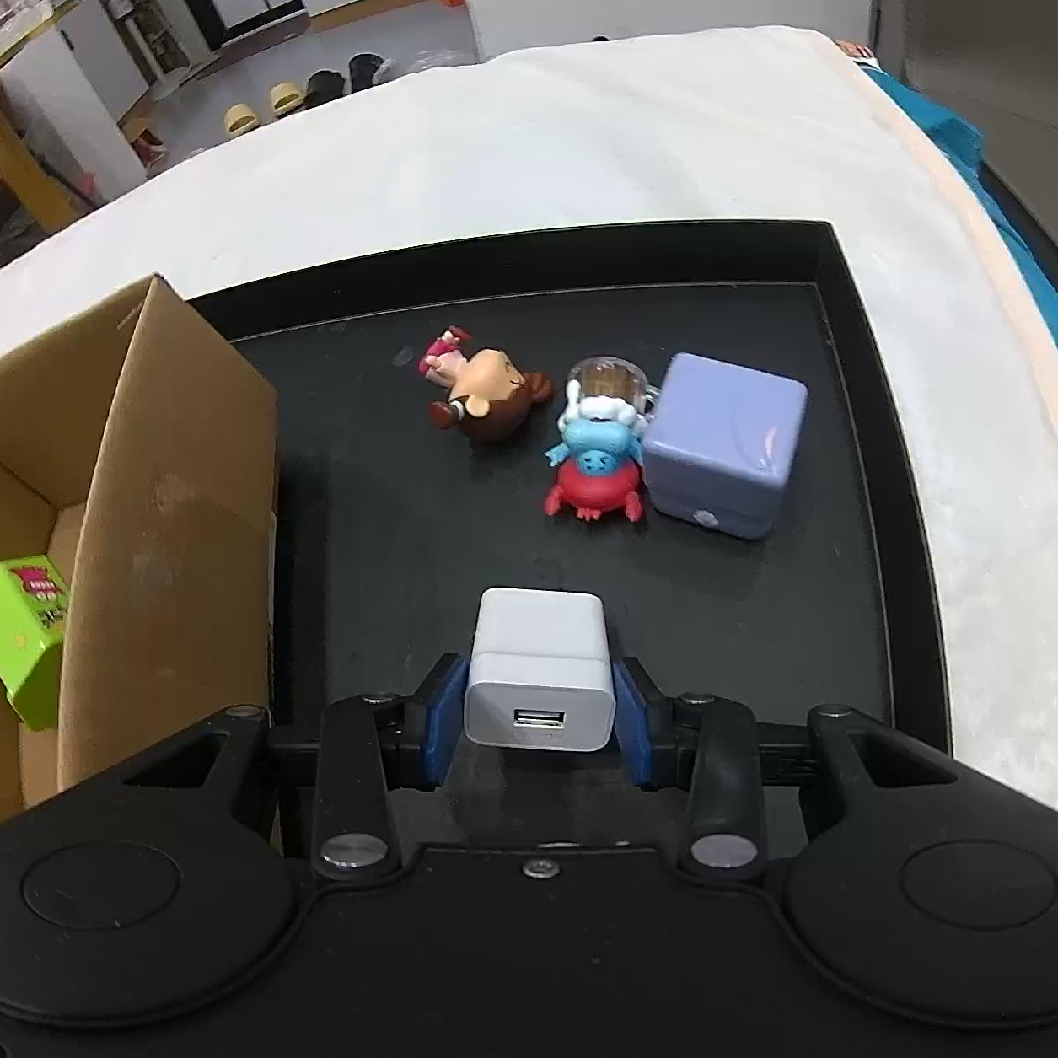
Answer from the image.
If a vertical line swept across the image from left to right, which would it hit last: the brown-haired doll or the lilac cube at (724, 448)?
The lilac cube

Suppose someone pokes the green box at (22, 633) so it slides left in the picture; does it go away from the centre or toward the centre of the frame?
Away from the centre

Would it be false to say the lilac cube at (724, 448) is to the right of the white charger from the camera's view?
No

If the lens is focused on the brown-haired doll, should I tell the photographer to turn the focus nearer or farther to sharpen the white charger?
Nearer

